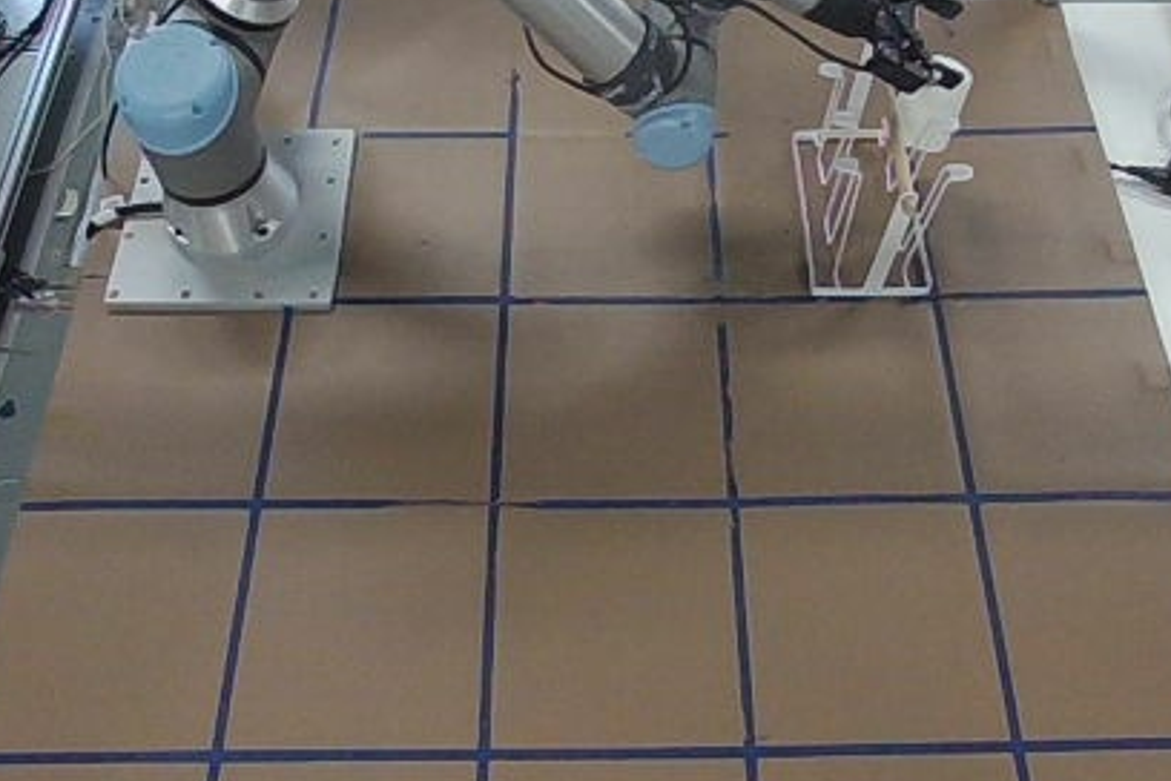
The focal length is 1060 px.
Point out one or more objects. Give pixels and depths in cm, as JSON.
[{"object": "white wire cup rack", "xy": [862, 236], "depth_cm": 120.7}]
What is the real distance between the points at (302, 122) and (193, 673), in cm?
66.3
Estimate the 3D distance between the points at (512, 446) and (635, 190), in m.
0.36
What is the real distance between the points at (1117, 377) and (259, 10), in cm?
97.3
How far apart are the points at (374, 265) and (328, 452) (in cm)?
23.5
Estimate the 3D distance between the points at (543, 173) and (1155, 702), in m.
0.84
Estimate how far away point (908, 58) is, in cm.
101.4
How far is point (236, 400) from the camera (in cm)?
112.2
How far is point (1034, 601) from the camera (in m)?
1.00
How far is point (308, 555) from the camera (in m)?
1.04
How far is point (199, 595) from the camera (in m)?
1.02
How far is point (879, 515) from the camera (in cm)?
105.3
